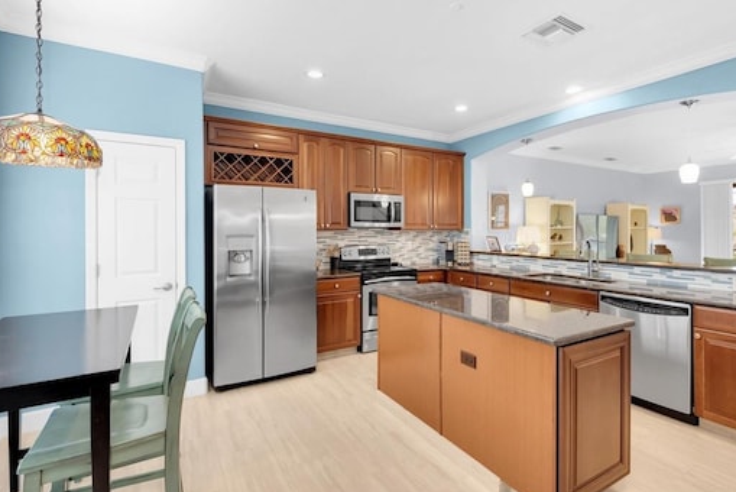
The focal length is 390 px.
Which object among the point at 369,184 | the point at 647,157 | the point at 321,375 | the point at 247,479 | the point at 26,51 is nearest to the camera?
the point at 247,479

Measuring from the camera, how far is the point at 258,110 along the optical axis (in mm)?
4109

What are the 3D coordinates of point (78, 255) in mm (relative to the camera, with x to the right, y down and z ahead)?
(-1991, 59, 2756)

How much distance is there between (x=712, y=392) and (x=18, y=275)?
4.55 meters

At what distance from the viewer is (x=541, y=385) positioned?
1700mm

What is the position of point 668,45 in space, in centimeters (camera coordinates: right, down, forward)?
(215, -143, 264)

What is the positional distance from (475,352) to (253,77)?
9.52 feet

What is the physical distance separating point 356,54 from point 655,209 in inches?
314

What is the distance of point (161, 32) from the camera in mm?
2645

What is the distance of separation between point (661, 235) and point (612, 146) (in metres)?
3.35

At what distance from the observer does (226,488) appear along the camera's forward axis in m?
2.12

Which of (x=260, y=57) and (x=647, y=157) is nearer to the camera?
(x=260, y=57)

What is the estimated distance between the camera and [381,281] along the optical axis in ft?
14.1

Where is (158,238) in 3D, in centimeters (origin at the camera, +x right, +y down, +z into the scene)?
(-157, -7, 298)

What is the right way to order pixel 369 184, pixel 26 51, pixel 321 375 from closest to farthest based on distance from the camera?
pixel 26 51 < pixel 321 375 < pixel 369 184

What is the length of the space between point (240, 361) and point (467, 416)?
2.03 metres

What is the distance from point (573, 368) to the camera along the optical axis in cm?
167

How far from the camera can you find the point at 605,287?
310 centimetres

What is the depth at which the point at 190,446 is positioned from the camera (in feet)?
8.26

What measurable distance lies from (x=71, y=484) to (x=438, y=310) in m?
2.21

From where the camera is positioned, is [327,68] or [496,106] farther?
[496,106]

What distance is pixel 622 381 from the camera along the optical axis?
1896mm

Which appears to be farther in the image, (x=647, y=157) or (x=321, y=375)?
(x=647, y=157)
